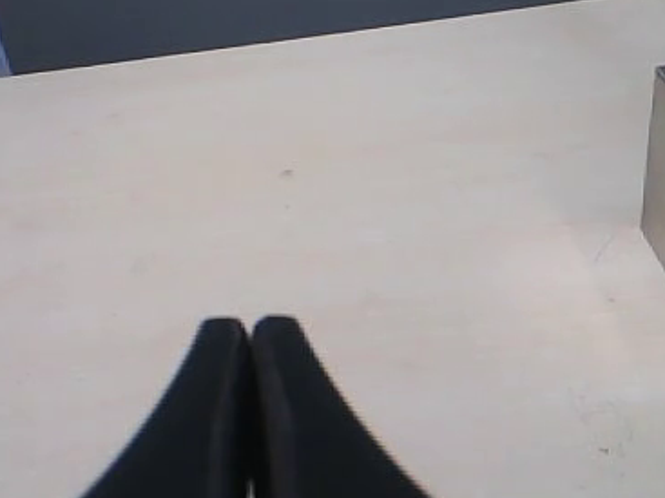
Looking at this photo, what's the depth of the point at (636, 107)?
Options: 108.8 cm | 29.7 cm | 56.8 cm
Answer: 56.8 cm
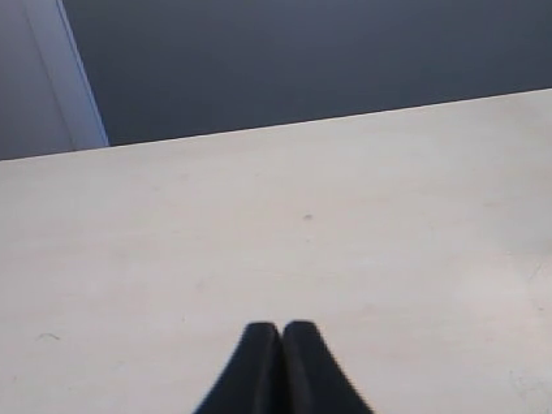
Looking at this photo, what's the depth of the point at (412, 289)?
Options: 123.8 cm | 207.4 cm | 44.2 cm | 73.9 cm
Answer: 44.2 cm
